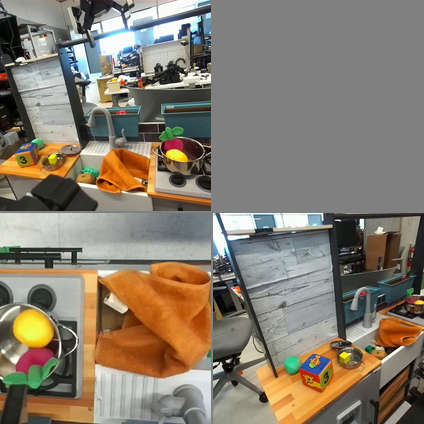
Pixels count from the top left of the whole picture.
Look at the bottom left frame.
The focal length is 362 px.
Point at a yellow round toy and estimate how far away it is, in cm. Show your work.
Position in the image: (33, 328)
Edges: (15, 319), (51, 339)
Apparent span = sqrt((51 - 15)**2 + (339 - 319)**2) = 41 px
Real span ~ 6.2 cm
Depth = focal length * real span / apparent span = 362 * 6.2 / 41 = 54.7 cm
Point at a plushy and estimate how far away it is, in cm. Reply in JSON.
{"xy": [33, 359], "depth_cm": 54.9}
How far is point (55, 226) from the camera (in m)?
1.152
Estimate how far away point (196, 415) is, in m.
0.527
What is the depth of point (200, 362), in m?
0.635
